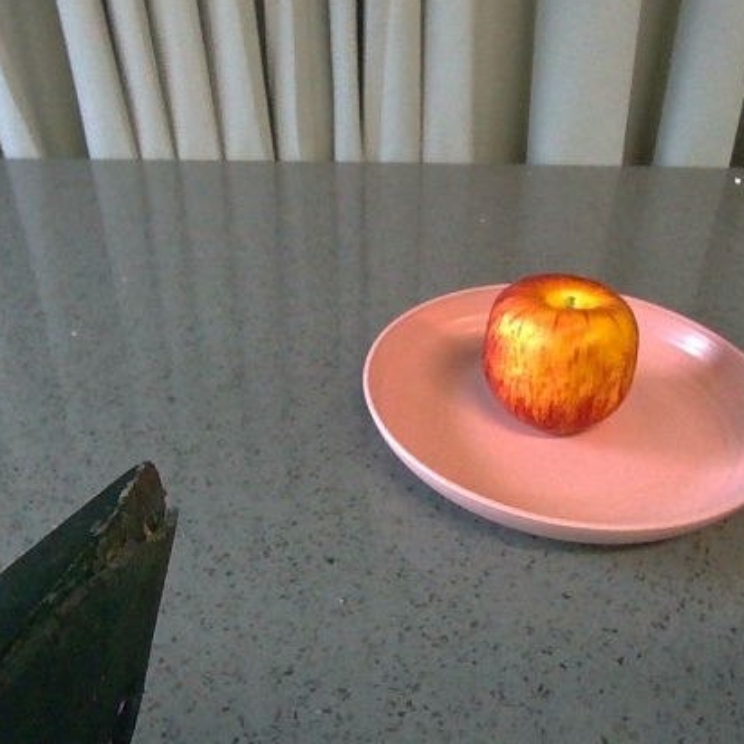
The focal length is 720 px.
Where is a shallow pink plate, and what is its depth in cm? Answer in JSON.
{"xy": [690, 446], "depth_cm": 33.3}
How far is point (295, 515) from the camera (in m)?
0.30
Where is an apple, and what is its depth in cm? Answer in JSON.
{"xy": [562, 336], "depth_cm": 31.0}
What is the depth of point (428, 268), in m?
0.51
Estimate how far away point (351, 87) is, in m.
0.68
